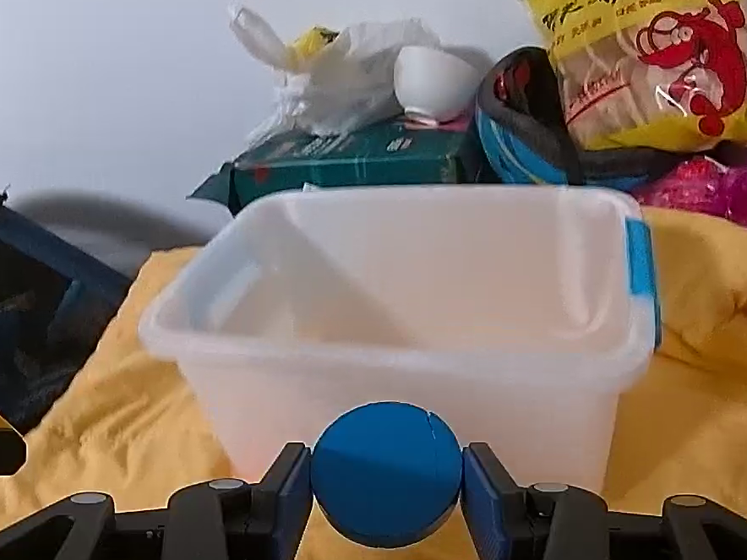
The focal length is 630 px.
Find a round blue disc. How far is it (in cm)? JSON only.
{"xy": [386, 467], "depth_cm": 13.3}
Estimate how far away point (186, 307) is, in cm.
37.4
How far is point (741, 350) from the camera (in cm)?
38.8
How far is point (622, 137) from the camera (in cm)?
55.4
